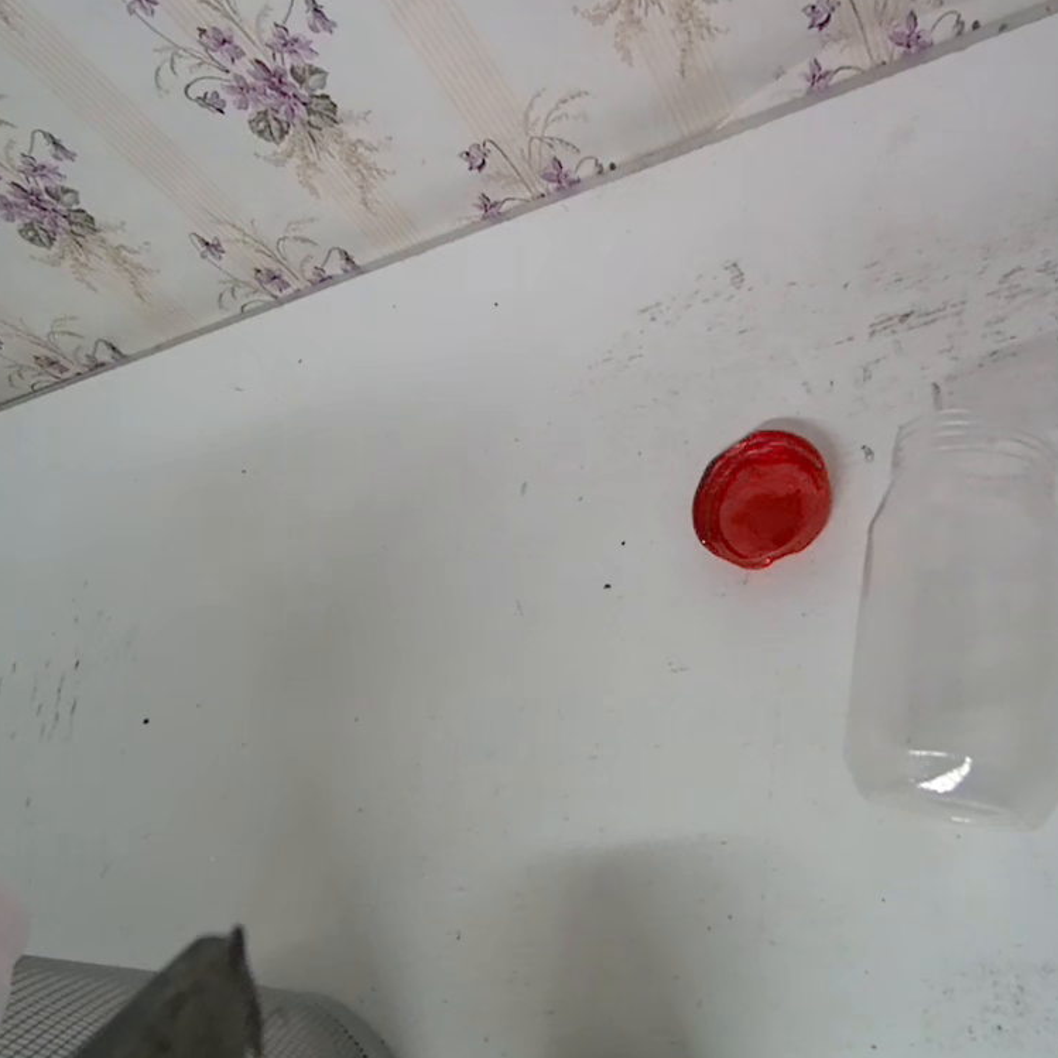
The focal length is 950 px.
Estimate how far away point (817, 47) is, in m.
0.56
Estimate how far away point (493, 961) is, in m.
0.41
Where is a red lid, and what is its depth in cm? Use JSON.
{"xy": [766, 492], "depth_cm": 44.2}
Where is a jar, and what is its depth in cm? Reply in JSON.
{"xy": [954, 739], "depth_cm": 35.7}
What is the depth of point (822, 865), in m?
0.37
